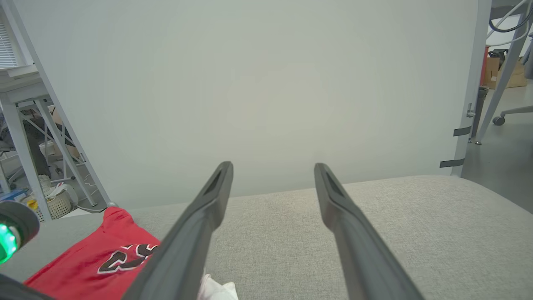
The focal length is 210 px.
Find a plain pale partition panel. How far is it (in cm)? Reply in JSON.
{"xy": [266, 83], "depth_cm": 50.7}
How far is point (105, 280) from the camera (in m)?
0.255
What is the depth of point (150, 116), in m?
0.578
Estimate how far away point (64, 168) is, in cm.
169.8
